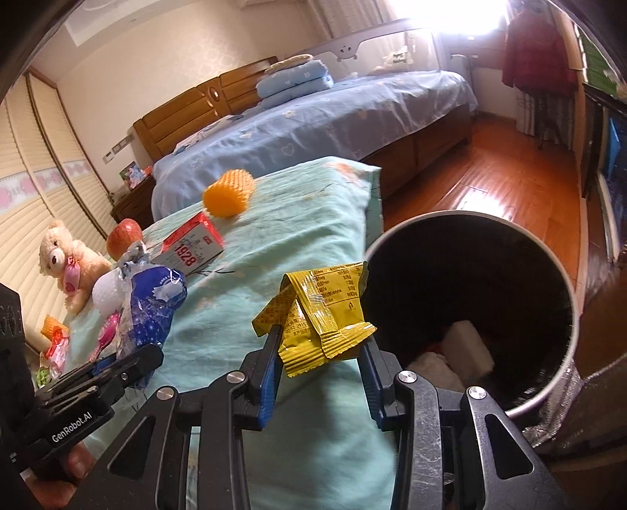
How far back from the lens is the crumpled yellow foil wrapper at x=319, y=309?
Answer: Somewhere near 11cm.
How far back from the lens is the point at x=479, y=343?
Answer: Somewhere near 23cm.
How far back from the lens is the point at x=299, y=296?
Answer: Somewhere near 11cm.
